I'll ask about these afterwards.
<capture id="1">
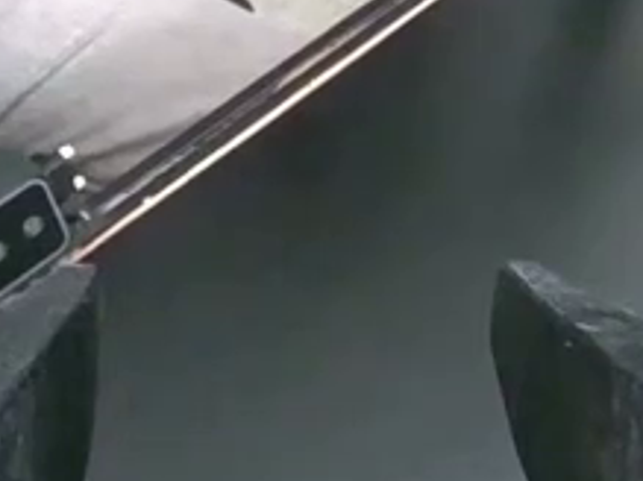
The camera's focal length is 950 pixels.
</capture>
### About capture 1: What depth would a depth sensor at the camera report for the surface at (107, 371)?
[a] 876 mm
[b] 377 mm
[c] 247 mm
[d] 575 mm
b

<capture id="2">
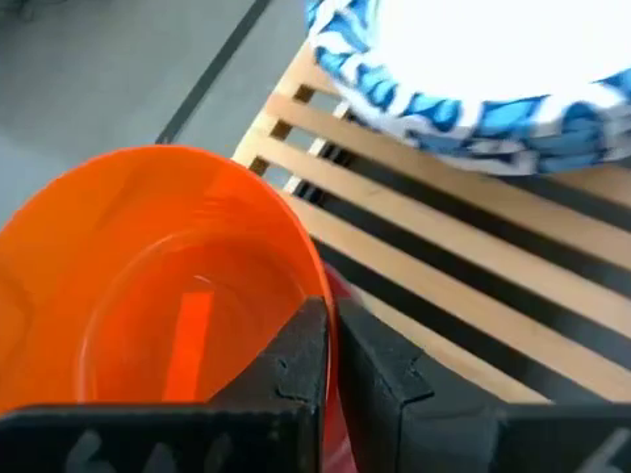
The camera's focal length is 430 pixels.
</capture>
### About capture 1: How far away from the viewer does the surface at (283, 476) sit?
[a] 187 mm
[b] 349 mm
b

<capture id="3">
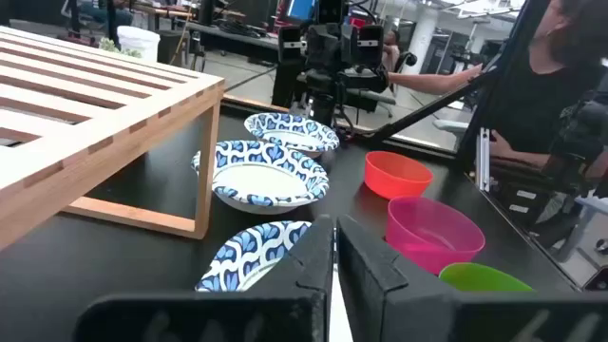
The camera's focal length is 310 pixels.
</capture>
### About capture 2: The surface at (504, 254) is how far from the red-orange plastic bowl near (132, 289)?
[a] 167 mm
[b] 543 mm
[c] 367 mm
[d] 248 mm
a

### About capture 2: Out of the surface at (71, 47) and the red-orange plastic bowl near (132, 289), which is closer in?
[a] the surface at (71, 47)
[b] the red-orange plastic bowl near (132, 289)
b

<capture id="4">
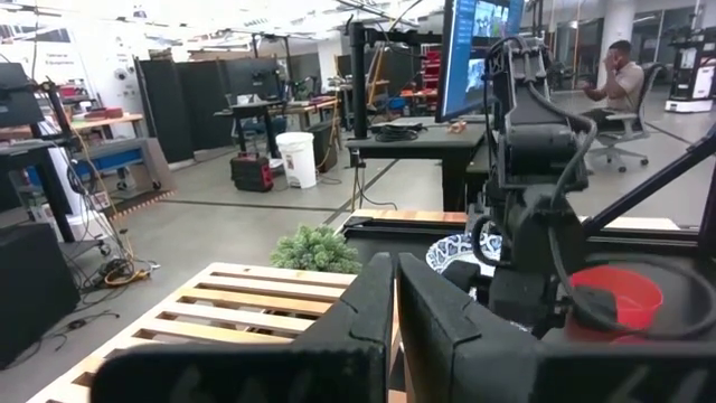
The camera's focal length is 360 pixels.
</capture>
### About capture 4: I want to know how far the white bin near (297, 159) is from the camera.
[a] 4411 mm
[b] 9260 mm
a

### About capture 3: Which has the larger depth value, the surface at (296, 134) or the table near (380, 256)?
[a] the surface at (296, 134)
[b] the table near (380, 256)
a

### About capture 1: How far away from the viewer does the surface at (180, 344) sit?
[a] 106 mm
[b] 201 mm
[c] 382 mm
c

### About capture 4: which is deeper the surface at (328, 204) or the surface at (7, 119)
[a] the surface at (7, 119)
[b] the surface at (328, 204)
b

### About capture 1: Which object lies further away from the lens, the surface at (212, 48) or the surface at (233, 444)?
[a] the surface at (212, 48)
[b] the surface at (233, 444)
a

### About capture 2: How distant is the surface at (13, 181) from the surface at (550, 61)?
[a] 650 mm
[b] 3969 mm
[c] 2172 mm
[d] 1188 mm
c

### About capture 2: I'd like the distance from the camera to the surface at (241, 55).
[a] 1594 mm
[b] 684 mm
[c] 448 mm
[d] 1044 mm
a

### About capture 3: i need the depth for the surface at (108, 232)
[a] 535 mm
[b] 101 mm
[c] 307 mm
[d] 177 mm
c

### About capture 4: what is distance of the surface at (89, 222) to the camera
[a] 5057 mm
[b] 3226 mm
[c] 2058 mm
b

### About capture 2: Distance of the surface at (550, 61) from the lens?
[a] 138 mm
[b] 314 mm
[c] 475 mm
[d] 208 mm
d

